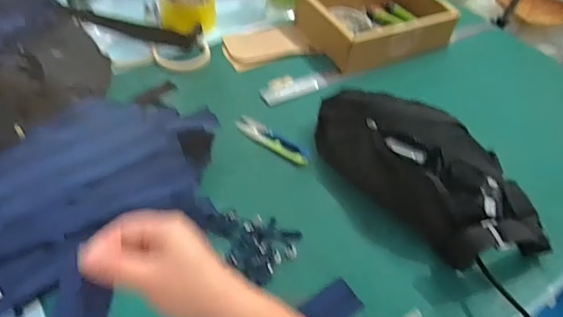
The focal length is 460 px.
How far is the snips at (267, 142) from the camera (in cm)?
62.9
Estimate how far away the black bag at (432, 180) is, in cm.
57.5
